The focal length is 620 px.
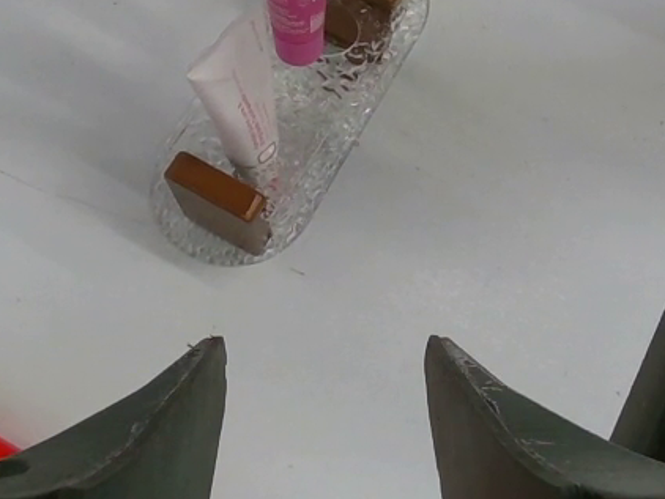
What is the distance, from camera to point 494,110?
0.467 m

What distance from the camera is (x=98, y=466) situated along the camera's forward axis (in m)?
0.073

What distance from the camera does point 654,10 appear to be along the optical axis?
19.66 inches

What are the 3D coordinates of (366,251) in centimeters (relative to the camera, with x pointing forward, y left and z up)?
(43.2, -2.4, -0.1)

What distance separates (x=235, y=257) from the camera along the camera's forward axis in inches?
16.71

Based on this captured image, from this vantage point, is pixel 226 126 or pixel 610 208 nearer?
pixel 226 126

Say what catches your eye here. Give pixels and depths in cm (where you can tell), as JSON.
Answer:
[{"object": "leaning white tube", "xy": [238, 95], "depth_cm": 30.8}, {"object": "clear plastic tray", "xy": [326, 121]}]

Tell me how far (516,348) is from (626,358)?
0.254 feet

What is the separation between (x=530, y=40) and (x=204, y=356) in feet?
1.456

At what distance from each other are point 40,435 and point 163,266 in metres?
0.132

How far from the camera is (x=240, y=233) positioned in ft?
1.262

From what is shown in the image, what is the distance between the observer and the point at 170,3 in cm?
47.8

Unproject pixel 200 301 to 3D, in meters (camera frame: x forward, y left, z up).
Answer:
(0.416, 0.089, -0.035)

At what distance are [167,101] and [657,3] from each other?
0.399 metres

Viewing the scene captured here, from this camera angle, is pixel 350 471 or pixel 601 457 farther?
pixel 350 471

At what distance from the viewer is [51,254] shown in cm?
41.9

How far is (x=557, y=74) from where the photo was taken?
479 millimetres

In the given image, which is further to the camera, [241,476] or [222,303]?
[222,303]
